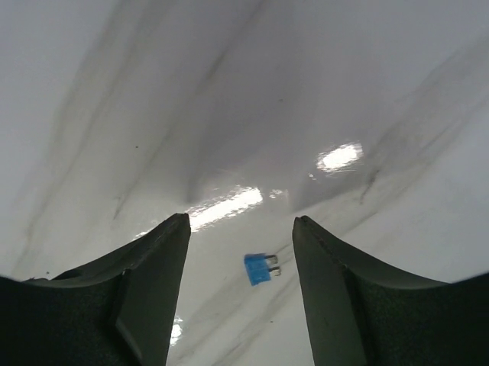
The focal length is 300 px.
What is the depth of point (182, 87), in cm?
13.0
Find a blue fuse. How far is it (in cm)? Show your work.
Pixel: (257, 263)
Opposite edges: (246, 271), (277, 261)
Span in the image = √((277 - 246)² + (271 - 261)²) = 33 px
Actual span ≈ 2.0 cm
Depth = focal length · actual span / span in the image = 300 · 2.0 / 33 = 18.2 cm
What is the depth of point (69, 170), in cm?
15.2
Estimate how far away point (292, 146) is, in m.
0.142
